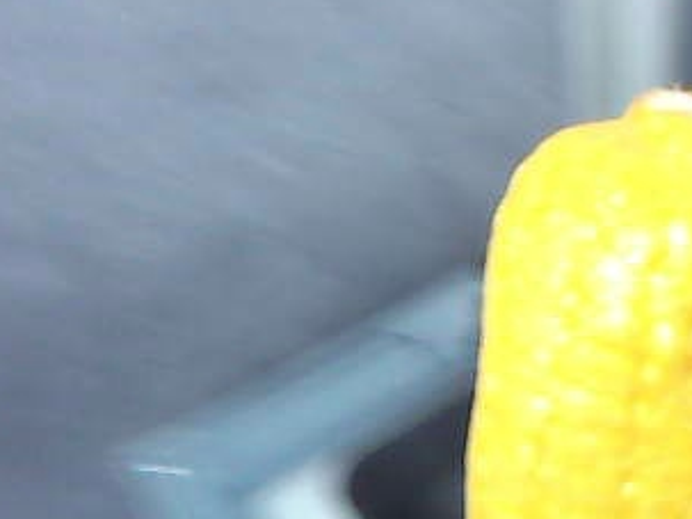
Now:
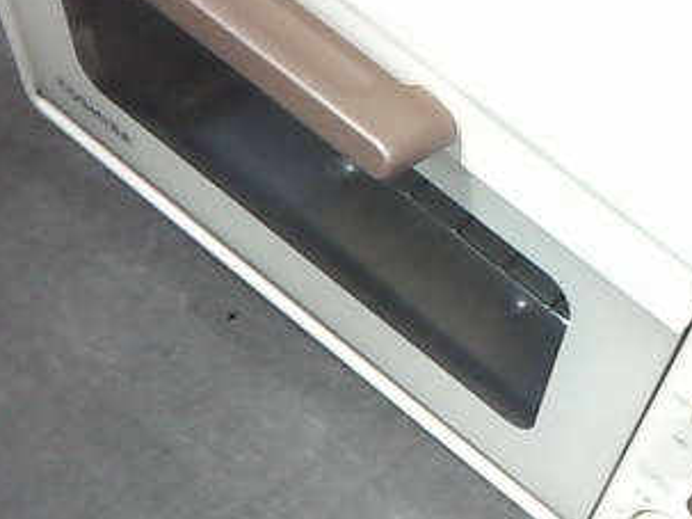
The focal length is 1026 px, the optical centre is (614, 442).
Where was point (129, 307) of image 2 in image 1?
hidden
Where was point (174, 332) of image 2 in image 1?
out of view
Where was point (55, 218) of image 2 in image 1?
hidden
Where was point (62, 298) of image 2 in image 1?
hidden
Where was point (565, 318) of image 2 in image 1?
out of view
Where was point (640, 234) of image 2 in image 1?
out of view
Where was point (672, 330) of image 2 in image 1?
out of view
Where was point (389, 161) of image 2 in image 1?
out of view
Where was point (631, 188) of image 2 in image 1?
out of view
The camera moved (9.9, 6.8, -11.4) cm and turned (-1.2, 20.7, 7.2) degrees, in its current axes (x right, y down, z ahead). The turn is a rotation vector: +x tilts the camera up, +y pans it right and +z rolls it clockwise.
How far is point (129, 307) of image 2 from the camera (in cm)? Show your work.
Same point in image 1: hidden, so can't triangulate
Depth ≈ 43.0 cm
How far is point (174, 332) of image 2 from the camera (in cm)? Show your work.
Same point in image 1: out of view, so can't triangulate
Depth ≈ 43.0 cm
